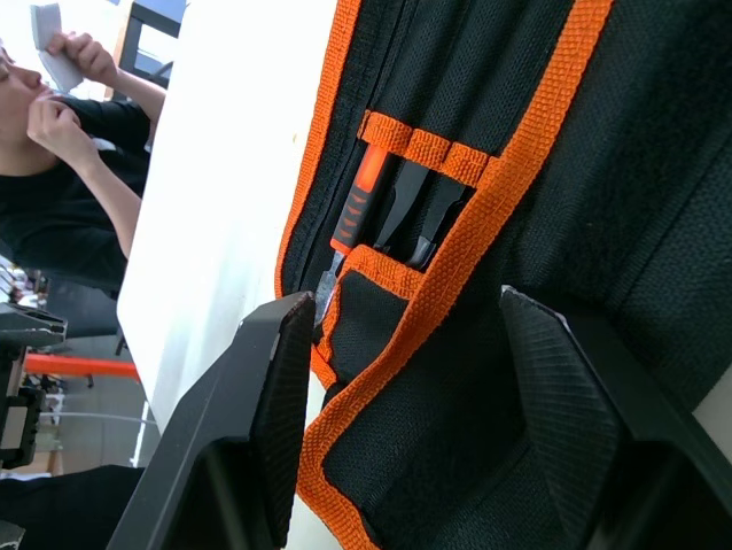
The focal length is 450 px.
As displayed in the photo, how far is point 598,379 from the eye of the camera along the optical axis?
6.0 cm

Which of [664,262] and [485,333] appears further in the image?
[485,333]

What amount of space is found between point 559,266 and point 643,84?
0.03 meters

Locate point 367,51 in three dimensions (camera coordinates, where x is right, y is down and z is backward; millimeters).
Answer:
(0, -69, -137)

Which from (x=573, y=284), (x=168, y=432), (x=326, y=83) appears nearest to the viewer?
(x=168, y=432)

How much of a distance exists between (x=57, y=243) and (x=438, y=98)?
976mm

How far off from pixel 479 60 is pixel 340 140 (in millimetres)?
60

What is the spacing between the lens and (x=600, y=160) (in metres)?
0.08

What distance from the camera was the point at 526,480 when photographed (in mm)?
87

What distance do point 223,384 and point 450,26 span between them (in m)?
0.10

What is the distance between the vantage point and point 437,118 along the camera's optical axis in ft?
0.38

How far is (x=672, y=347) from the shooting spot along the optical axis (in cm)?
7.5

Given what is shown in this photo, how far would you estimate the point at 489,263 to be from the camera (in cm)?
9.8

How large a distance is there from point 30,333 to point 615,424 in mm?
211

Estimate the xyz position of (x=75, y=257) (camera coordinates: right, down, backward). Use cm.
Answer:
(-57.3, -3.4, -87.7)

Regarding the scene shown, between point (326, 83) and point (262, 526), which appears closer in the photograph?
point (262, 526)

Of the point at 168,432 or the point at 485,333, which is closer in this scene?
the point at 168,432

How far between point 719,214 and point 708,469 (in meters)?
0.04

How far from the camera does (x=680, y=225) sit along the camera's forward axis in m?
0.07

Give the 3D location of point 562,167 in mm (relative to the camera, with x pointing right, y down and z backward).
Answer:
(38, -21, -86)

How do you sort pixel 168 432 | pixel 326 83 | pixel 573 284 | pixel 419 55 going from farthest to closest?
pixel 326 83 > pixel 419 55 > pixel 573 284 > pixel 168 432

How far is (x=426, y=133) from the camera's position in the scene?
0.12m

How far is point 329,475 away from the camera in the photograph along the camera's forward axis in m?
0.12
